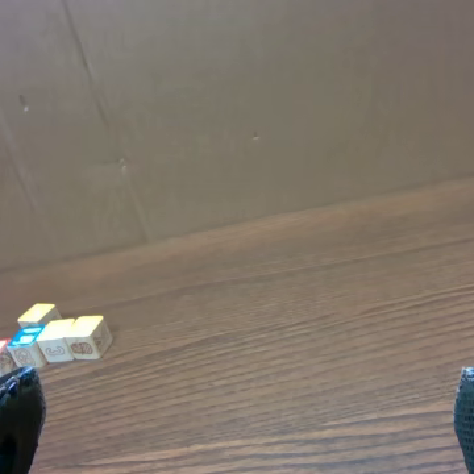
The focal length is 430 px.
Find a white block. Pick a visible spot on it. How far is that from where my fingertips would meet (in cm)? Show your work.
Where the fingertips would meet: at (245, 392), depth ~ 9.5 cm
White block: at (53, 337), depth ~ 41.4 cm
Forward = object depth - fingertip depth = 41.4 - 9.5 = 31.9 cm
Right of the fingertips ~ -18.8 cm
Down from the fingertips ~ 6.5 cm
Total distance = sqrt(forward**2 + right**2 + down**2) = sqrt(31.9**2 + (-18.8)**2 + 6.5**2) = 37.6 cm
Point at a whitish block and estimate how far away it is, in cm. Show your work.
Pixel: (90, 340)
Opposite edges: (66, 337), (111, 337)
Size in the image = 111 - 66 = 45 px
Real size ~ 4.2 cm
Distance = focal length * real size / size in the image = 430 * 4.2 / 45 = 40.1 cm
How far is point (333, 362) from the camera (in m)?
0.346
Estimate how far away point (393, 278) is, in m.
0.430
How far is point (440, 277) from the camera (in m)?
0.415
